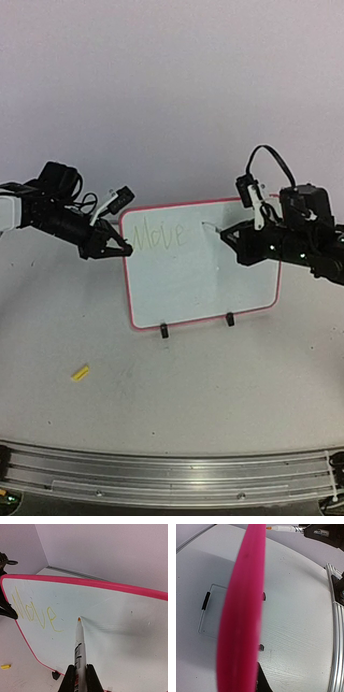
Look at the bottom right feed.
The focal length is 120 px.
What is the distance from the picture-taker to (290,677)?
0.29 meters

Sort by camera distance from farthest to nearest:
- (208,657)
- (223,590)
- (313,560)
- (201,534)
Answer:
(313,560) → (201,534) → (223,590) → (208,657)

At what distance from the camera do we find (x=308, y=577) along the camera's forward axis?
0.52m

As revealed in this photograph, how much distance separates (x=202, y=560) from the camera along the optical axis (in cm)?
38.1

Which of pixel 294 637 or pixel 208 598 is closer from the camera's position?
pixel 208 598

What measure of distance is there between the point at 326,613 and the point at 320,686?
0.29 metres

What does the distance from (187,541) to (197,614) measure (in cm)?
37.5

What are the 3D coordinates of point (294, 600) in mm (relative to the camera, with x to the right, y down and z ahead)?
(125, -25, 418)

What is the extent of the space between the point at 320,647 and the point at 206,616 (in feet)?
1.23

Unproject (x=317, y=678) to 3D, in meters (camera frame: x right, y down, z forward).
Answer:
(0.186, 0.224, 0.305)

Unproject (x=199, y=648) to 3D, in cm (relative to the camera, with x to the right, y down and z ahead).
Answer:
(-14.5, 10.0, 25.4)

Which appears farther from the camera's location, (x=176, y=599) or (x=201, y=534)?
(x=201, y=534)

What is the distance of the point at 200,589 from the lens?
32.6cm

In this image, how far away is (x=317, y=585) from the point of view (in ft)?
1.69

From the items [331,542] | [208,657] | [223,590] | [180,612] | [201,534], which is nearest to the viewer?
[331,542]

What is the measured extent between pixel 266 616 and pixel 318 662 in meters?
0.23

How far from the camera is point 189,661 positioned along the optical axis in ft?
0.75

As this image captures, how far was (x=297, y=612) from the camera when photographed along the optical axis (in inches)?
15.73

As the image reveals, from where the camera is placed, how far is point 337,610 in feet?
1.54

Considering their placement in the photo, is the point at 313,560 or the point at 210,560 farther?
the point at 313,560

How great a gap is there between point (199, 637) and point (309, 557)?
70.6cm

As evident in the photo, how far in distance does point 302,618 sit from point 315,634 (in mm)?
73

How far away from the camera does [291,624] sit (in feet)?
1.20
